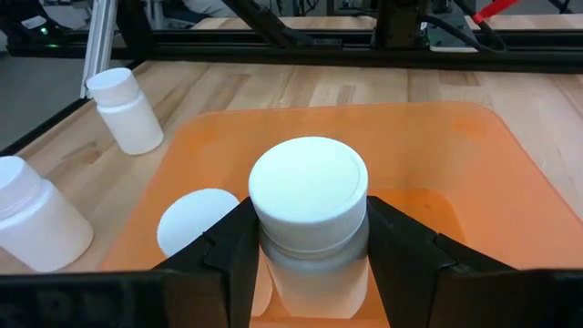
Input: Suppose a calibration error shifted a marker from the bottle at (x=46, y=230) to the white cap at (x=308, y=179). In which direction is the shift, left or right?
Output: right
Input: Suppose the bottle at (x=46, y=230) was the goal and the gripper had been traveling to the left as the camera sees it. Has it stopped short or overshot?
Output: stopped short
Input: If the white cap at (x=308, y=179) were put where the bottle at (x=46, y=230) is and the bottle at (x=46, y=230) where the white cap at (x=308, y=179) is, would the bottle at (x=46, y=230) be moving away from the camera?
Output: no
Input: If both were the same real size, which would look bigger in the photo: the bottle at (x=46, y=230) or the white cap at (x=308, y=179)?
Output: the white cap
